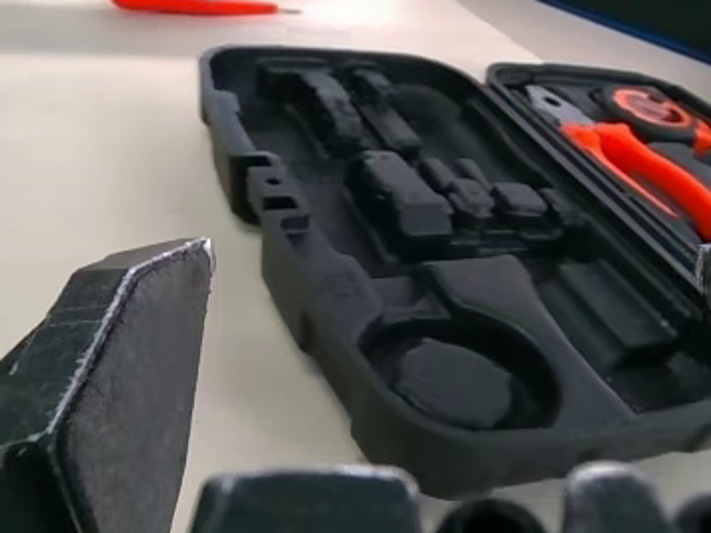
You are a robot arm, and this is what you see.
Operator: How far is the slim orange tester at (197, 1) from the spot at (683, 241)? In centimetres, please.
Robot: A string stretched from the slim orange tester at (197, 1) to the spot at (683, 241) would measure 30.7cm.
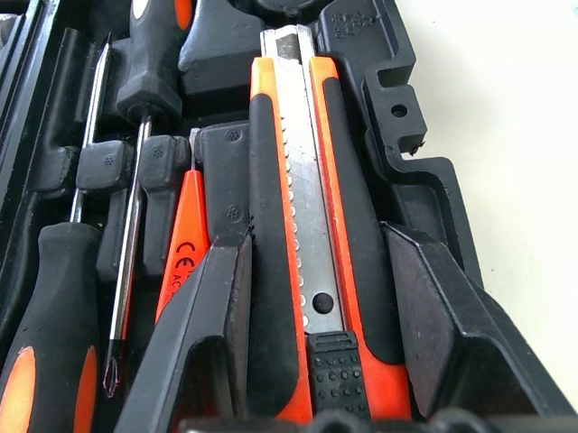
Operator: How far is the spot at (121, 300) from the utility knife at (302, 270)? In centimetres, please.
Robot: A string stretched from the spot at (121, 300) to the utility knife at (302, 270) would measure 6.0cm.
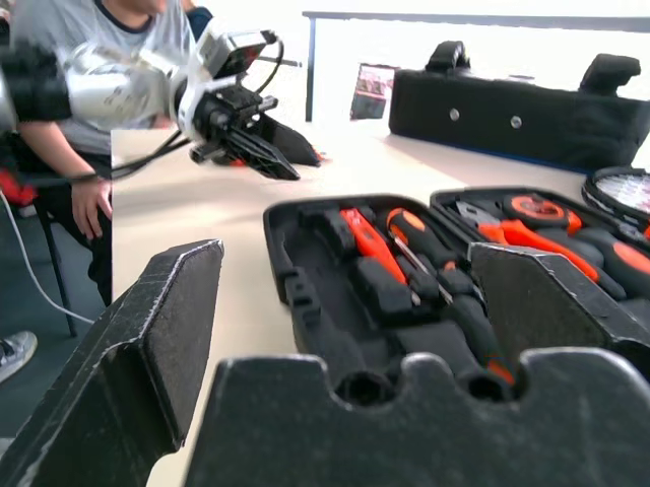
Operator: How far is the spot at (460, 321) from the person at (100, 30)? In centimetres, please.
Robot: A string stretched from the spot at (460, 321) to the person at (100, 30) would measure 96.3cm.
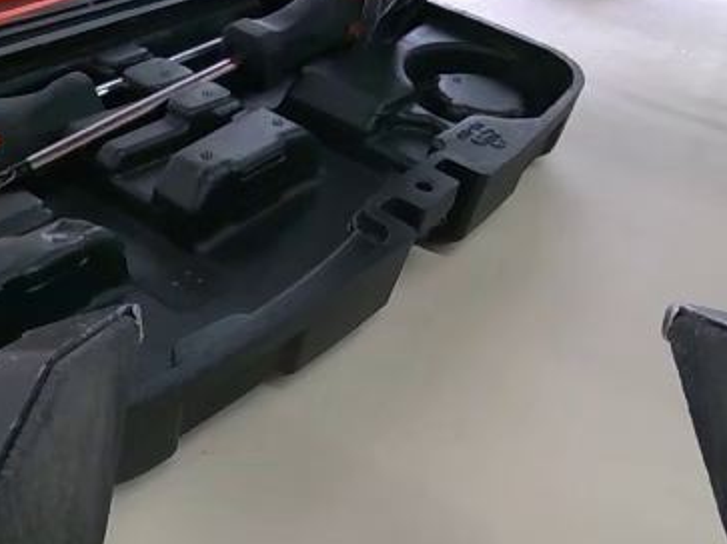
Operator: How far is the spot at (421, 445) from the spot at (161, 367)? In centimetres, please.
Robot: A string stretched from the spot at (421, 445) to the spot at (161, 367) would measure 6.3cm.
